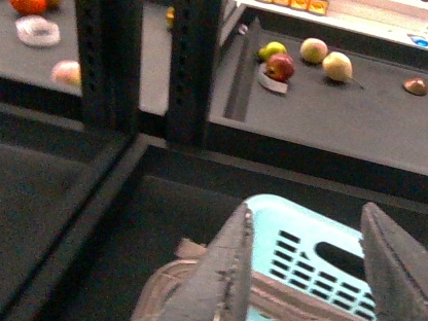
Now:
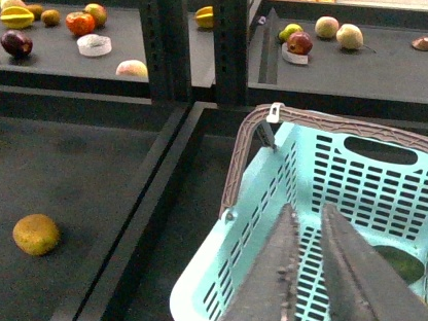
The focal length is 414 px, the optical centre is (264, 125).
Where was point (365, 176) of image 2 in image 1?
[336, 293]
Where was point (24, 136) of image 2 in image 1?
out of view
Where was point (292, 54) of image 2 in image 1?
[270, 78]
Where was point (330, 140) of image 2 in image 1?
[297, 240]
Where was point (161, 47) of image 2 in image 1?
[100, 64]
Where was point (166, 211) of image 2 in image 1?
[64, 297]
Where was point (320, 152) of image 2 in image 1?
[281, 252]
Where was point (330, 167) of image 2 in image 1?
[292, 271]
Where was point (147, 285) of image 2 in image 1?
out of view
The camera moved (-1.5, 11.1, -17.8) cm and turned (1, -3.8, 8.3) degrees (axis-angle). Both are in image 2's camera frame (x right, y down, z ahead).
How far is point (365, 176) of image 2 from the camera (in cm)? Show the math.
Same point in image 1: (336, 293)
Lens distortion: small
With the camera's turn undone = (336, 293) rotated by (-1, 3.8, -8.3) degrees = (390, 290)
Disparity in y = 290 - 176 = 114 px
Pixels from centre = 290 - 125 = 165 px
Depth = (focal length * move down - pixels from centre * move ahead) / disparity = (414 * 11.1 - 165 * (-17.8)) / 114 = (4595.4 - (-2937)) / 114 = 7532.4 / 114 = 66.1 cm
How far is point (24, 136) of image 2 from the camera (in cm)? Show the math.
Same point in image 1: out of view, so can't triangulate
Estimated depth ≈ 92.4 cm
